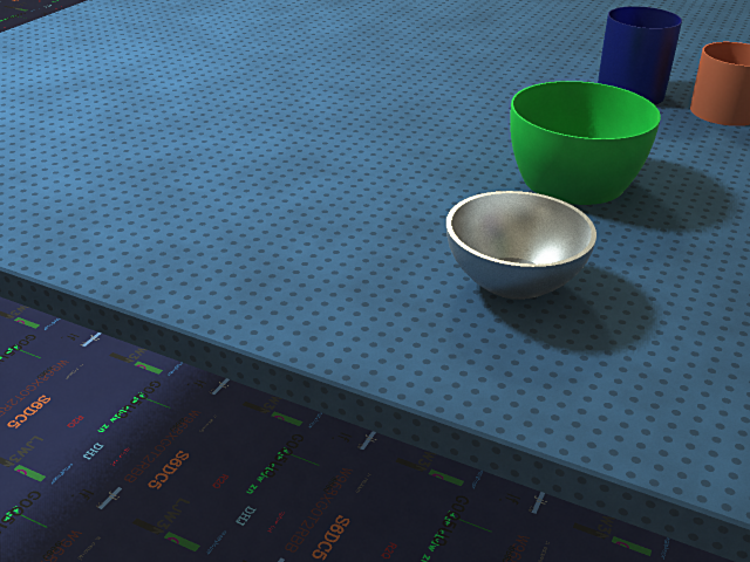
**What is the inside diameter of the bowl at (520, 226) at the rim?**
0.097 m

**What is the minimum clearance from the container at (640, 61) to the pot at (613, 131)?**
0.129 m

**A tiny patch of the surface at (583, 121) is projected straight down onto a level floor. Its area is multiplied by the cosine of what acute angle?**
76°

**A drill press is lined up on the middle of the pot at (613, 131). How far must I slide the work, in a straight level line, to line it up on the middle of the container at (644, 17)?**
0.227 m

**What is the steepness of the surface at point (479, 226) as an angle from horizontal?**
61°

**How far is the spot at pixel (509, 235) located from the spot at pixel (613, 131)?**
0.201 m

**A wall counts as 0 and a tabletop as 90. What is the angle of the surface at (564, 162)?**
9°

